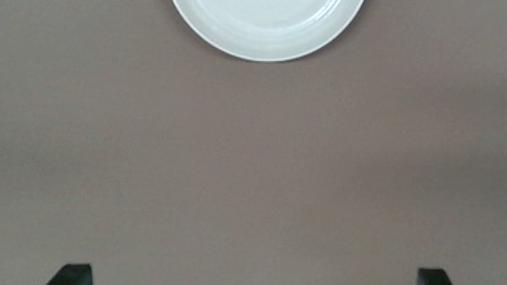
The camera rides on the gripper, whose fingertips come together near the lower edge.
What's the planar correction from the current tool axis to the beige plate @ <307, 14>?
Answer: 26 mm right; 80 mm up
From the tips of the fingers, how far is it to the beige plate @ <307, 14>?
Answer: Roughly 400 mm
